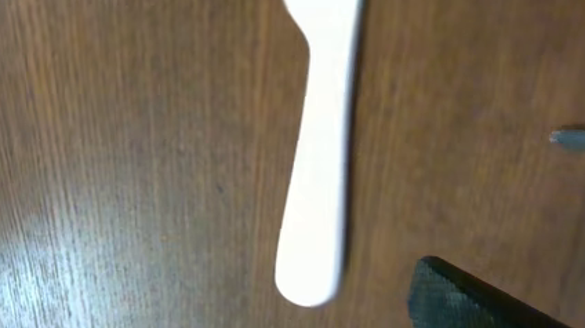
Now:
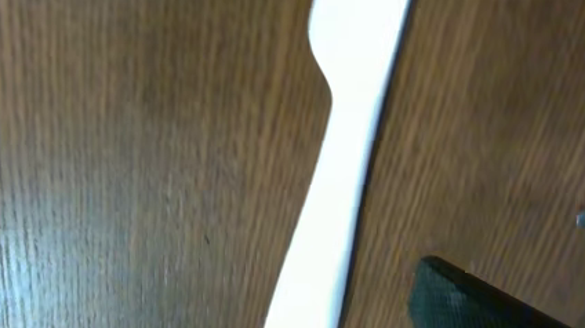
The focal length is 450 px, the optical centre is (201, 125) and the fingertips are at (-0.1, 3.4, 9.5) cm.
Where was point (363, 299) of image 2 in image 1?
[364, 230]
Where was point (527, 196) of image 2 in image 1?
[502, 123]
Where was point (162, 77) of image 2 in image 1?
[165, 46]
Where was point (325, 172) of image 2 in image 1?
[313, 114]
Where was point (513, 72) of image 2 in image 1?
[471, 8]
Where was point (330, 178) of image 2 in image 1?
[318, 118]
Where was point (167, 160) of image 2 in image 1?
[178, 116]
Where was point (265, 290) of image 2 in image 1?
[274, 228]
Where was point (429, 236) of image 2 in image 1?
[416, 167]
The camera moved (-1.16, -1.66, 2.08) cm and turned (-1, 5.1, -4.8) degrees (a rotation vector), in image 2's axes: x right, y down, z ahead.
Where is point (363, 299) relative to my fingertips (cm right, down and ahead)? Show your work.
In image 1: (364, 230)
Lens distortion: small
Without the rotation = (364, 230) rotated by (1, -5.1, 4.8) degrees = (311, 230)
Parallax in y = 230 - 299 = -69 px
Pixels from centre = 230 - 125 = 105 px
Depth = (focal length * move down - pixels from centre * move ahead) / parallax = (450 * (-1.66) - 105 * 2.08) / (-69) = (-747 - 218.4) / (-69) = -965.4 / (-69) = 14.0 cm
Right of the camera = (x - centre x) * depth / focal length = (363 - 201) * 14.0 / 450 = 5.0 cm
Down from the camera = (y - centre y) * depth / focal length = (299 - 125) * 14.0 / 450 = 5.4 cm
From the fingertips = (right, down, depth) - fingertips = (5.0, 5.4, 14.0) - (-0.1, 3.4, 9.5) = (5.1, 2.0, 4.5) cm
Between the fingers? no
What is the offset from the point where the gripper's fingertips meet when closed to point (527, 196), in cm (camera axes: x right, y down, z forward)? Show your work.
In image 1: (502, 123)
Lens distortion: small
Without the rotation = (502, 123) rotated by (1, -5.1, 4.8) degrees = (447, 138)
Parallax in x = 447 - 527 = -80 px
Pixels from centre = 447 - 201 = 246 px
Depth = (focal length * move right - pixels from centre * move ahead) / parallax = (450 * (-1.16) - 246 * 2.08) / (-80) = (-522 - 511.68) / (-80) = -1033.68 / (-80) = 12.9 cm
Right of the camera: about 9.5 cm
Down from the camera: about 2.1 cm
From the fingertips = (right, down, depth) - fingertips = (9.5, 2.1, 12.9) - (-0.1, 3.4, 9.5) = (9.6, -1.3, 3.4) cm
Between the fingers? no
